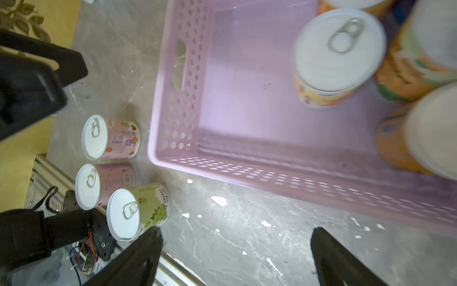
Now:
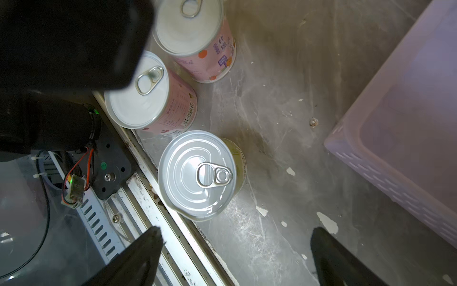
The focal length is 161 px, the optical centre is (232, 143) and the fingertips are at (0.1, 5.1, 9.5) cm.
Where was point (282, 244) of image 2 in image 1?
[203, 229]
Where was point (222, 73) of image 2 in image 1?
[136, 147]
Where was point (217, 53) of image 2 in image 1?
[120, 143]
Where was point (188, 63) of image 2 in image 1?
[107, 157]
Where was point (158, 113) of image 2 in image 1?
[99, 192]
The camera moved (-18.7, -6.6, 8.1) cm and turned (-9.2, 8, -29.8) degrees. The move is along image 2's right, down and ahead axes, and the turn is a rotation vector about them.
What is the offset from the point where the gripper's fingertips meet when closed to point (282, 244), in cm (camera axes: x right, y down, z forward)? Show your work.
Match in image 1: (203, 229)
Lens distortion: small
Without the rotation = (203, 229) rotated by (9.2, -8, 29.8) degrees = (150, 172)
Parallax in x = 150 − 282 = -132 px
Pixels from centre = 150 − 232 = -82 px
Depth = (focal length × move right − pixels from centre × move ahead) / parallax = (161 × (-18.7) − (-82) × 8.1) / (-132) = (-3010.7 − (-664.2)) / (-132) = -2346.5 / (-132) = 17.8 cm
Right of the camera ≈ 5.5 cm
Down from the camera ≈ 10.4 cm
From the fingertips = (right, down, depth) − fingertips = (5.5, 10.4, 17.8) − (0.1, 5.1, 9.5) = (5.4, 5.3, 8.3) cm
Between the fingers? no
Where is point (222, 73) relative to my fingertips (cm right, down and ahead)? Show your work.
Match in image 1: (136, 147)
Lens distortion: small
Without the rotation = (136, 147) rotated by (9.2, -8, 29.8) degrees = (119, 60)
Parallax in x = 119 − 222 = -103 px
Pixels from centre = 119 − 232 = -113 px
Depth = (focal length × move right − pixels from centre × move ahead) / parallax = (161 × (-18.7) − (-113) × 8.1) / (-103) = (-3010.7 − (-915.3)) / (-103) = -2095.4 / (-103) = 20.3 cm
Right of the camera ≈ -1.2 cm
Down from the camera ≈ -8.3 cm
From the fingertips = (right, down, depth) − fingertips = (-1.2, -8.3, 20.3) − (0.1, 5.1, 9.5) = (-1.3, -13.4, 10.8) cm
Between the fingers? no
